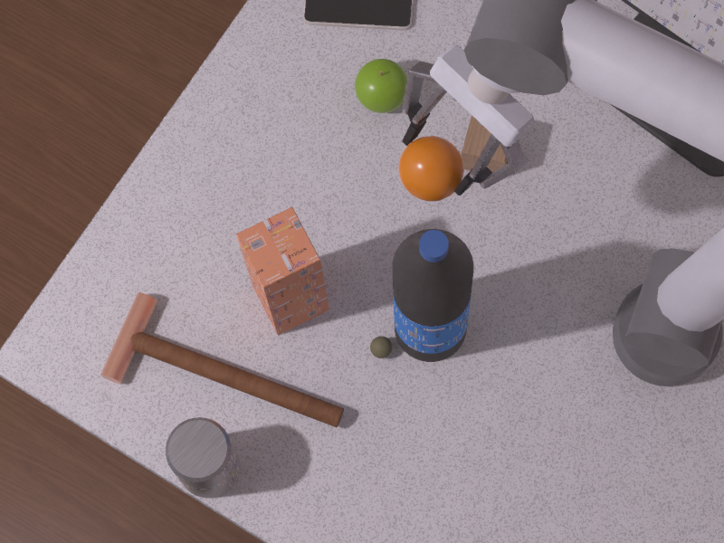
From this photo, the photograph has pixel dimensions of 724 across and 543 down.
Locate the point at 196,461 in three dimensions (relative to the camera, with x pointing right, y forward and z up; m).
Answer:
(-0.185, 1.773, -0.212)

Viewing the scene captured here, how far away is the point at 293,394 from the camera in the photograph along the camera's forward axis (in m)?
1.882

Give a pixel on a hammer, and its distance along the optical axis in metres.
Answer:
[205,366], 1.894 metres

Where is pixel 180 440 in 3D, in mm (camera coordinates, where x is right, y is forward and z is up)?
(-204, 1781, -189)

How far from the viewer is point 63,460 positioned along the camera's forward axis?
2795 mm

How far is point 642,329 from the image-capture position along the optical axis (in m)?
1.765

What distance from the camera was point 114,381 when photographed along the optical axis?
1.911 meters

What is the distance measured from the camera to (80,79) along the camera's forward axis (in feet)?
9.915

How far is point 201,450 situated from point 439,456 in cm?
29.0

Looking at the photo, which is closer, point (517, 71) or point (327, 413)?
point (517, 71)

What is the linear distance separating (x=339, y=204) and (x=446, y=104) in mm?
190

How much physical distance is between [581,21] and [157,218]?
759 mm

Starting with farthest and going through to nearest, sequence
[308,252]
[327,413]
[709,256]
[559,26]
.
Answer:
1. [327,413]
2. [308,252]
3. [709,256]
4. [559,26]

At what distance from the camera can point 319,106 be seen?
2022 millimetres

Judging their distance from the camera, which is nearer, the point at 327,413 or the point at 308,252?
the point at 308,252

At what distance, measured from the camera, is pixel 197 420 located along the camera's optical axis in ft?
5.865

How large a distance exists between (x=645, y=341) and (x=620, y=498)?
7.82 inches

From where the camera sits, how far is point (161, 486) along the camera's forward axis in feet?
9.104

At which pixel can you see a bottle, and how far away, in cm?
(432, 294), 168.0 cm
